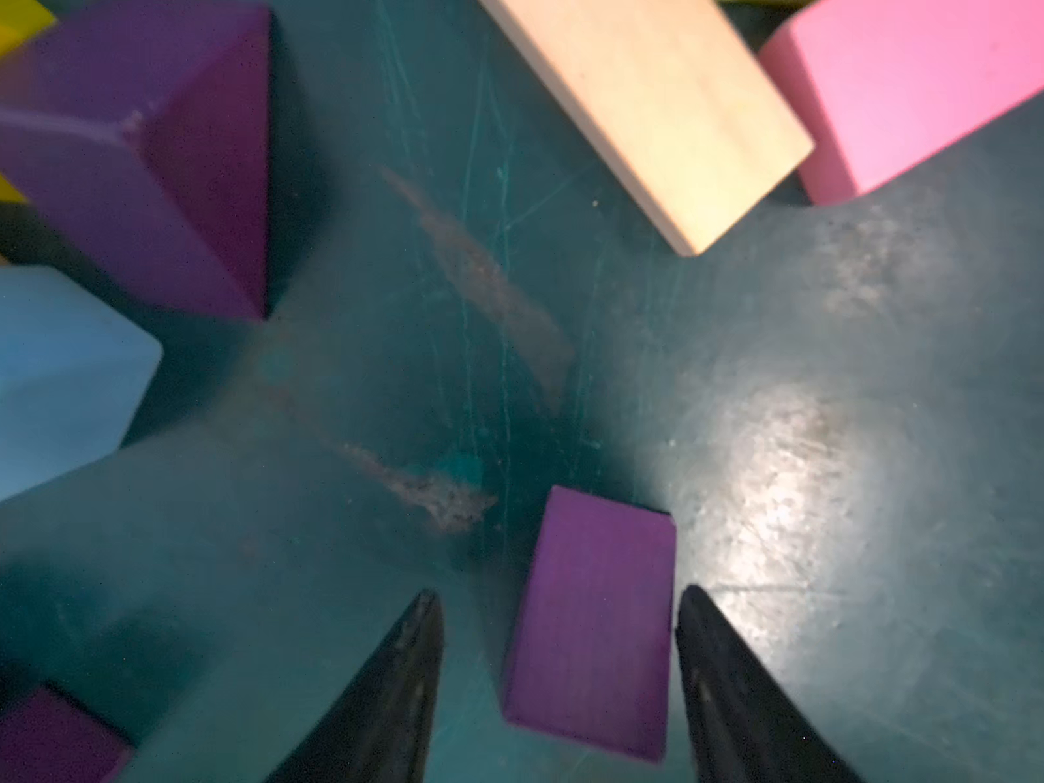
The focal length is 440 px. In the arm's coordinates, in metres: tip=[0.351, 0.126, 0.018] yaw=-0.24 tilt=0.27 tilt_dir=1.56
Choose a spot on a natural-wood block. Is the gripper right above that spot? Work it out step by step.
Natural-wood block: at (649, 115)
Spot straight below the gripper: (552, 622)
Offset right in the picture ≈ 0.015 m
Offset up in the picture ≈ 0.092 m
Picture right, in the arm's axes = (cos(yaw), sin(yaw)) = (cos(-0.24), sin(-0.24)) = (0.971, -0.238)
Picture up, in the arm's axes = (-sin(yaw), cos(yaw)) = (0.238, 0.971)
Move = offset right · picture right + offset up · picture up = 0.015 · (0.971, -0.238) + 0.092 · (0.238, 0.971) = (0.036, 0.086) m
New position = tip + move = (0.351, 0.126) + (0.036, 0.086) = (0.387, 0.212) m
Length of the move = √(0.036² + 0.086²) = 0.093 m
Lined up (within 0.02 m)? 0.093 ≥ 0.02, so no
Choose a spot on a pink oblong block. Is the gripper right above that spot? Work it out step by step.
Pink oblong block: at (939, 89)
Spot straight below the gripper: (552, 622)
Offset right in the picture ≈ 0.060 m
Offset up in the picture ≈ 0.096 m
Picture right, in the arm's axes = (cos(yaw), sin(yaw)) = (cos(-0.24), sin(-0.24)) = (0.971, -0.238)
Picture up, in the arm's axes = (-sin(yaw), cos(yaw)) = (0.238, 0.971)
Move = offset right · picture right + offset up · picture up = 0.060 · (0.971, -0.238) + 0.096 · (0.238, 0.971) = (0.081, 0.079) m
New position = tip + move = (0.351, 0.126) + (0.081, 0.079) = (0.432, 0.205) m
Length of the move = √(0.081² + 0.079²) = 0.113 m
Lined up (within 0.02 m)? 0.113 ≥ 0.02, so no
